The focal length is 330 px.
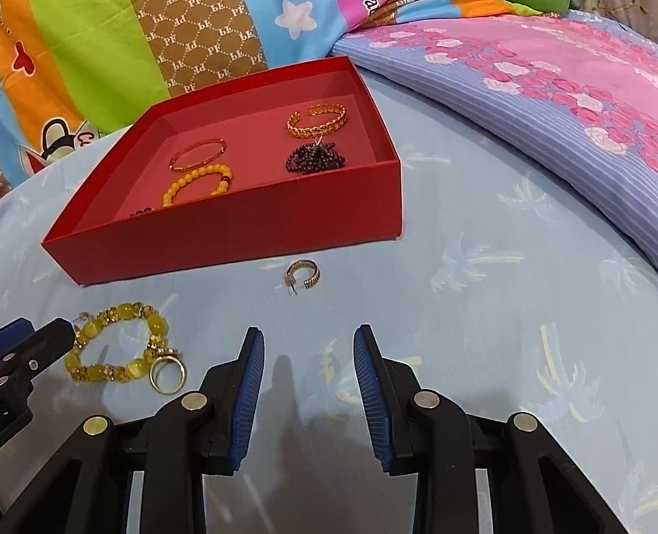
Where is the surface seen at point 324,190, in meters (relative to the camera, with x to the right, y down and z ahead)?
(-0.002, -0.037, 0.158)

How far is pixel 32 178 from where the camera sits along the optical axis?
0.360 m

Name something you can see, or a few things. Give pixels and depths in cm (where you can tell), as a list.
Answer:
- open ring (303, 275)
- red box (252, 227): 17.3 cm

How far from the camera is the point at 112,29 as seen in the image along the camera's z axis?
29.4cm

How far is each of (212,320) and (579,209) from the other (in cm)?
23.8

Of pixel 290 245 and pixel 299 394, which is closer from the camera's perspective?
pixel 299 394

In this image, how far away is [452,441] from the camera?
0.209 feet

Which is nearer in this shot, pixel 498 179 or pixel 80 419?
pixel 80 419

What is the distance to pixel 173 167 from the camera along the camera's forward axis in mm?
301

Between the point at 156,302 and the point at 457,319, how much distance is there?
0.170 m

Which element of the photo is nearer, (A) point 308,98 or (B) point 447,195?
(B) point 447,195

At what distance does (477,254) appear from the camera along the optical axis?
169 mm

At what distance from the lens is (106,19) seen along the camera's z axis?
0.926 feet

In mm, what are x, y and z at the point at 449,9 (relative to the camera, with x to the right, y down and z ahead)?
(223, -450, 434)

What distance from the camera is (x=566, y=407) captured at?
106 mm

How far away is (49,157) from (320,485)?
570mm

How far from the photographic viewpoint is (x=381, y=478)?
0.354ft

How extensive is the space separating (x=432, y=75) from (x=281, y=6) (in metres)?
0.247
